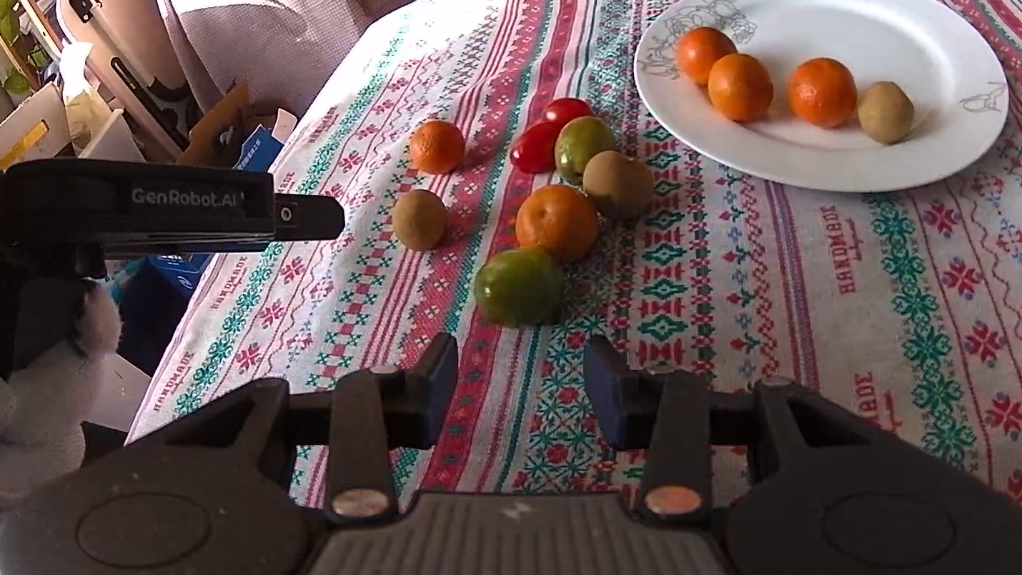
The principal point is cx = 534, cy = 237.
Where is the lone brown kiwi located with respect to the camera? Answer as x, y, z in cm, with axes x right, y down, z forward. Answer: [-4.4, -0.1, 23.7]
